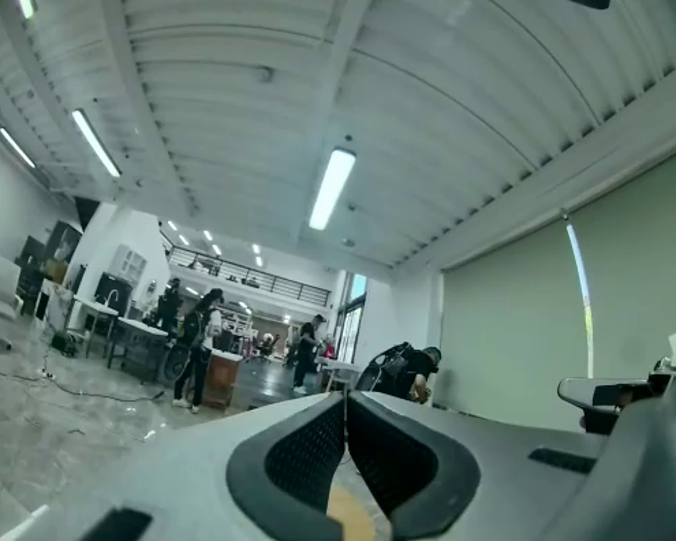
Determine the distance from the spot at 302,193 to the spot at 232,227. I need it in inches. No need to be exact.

61 inches

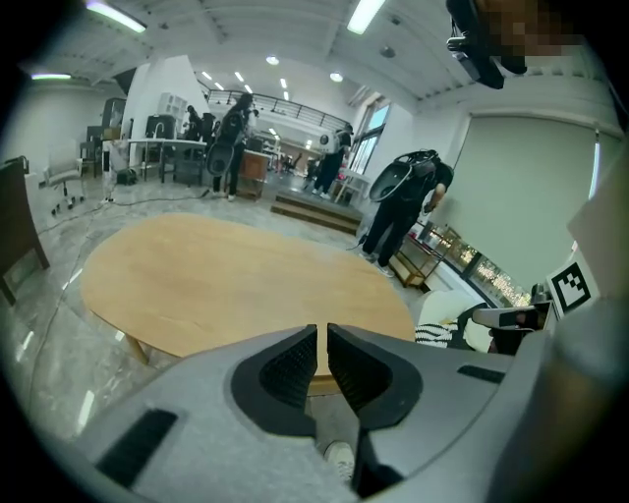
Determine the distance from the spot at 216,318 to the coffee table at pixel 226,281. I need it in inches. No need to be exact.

4 inches

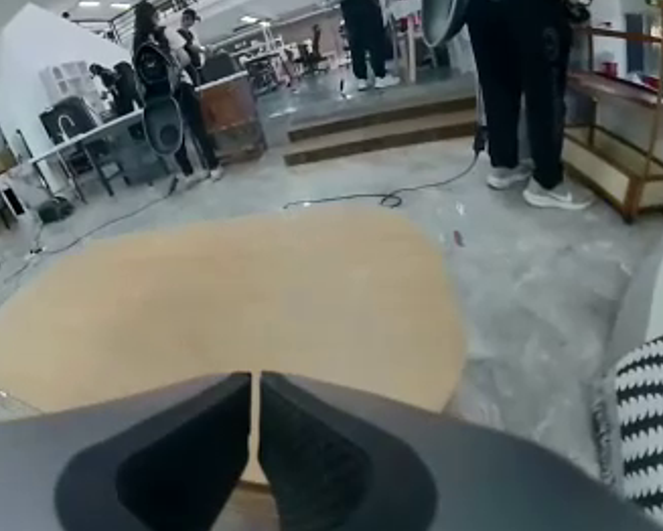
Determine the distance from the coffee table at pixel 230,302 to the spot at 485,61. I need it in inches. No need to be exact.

53 inches

